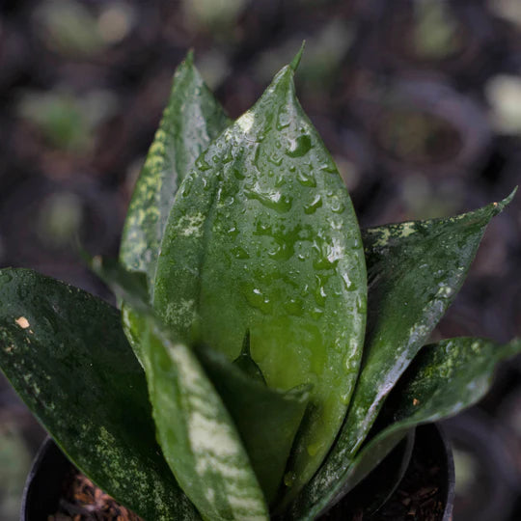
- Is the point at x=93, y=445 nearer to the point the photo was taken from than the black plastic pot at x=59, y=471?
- yep
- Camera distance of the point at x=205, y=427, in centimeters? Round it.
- 20cm
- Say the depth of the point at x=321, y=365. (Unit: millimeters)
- 232mm
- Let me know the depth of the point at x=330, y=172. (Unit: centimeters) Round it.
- 22cm
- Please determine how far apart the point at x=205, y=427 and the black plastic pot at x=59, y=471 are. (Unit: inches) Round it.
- 4in
